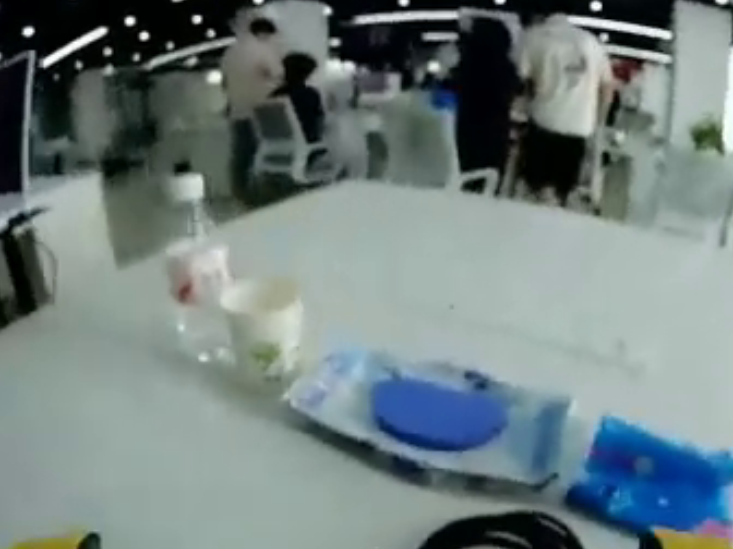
**The paper cup at <262, 308> — how long is it? No need to be exact.**
About 9 centimetres, I think.

**With the gripper opened to 10 centimetres, will the paper cup at <262, 308> fit between the fingers?**
yes

